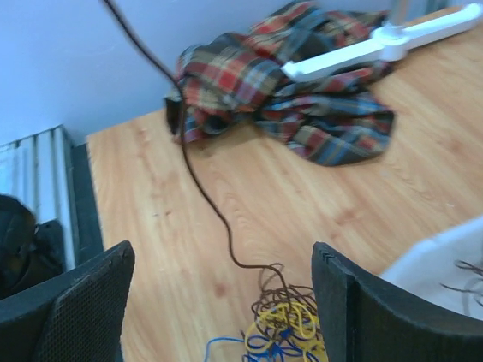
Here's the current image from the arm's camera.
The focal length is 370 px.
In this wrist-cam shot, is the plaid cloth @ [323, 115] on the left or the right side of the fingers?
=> Right!
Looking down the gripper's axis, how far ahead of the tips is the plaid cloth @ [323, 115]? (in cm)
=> 31.8 centimeters forward.
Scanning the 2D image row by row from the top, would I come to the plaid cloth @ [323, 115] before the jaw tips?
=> Yes.
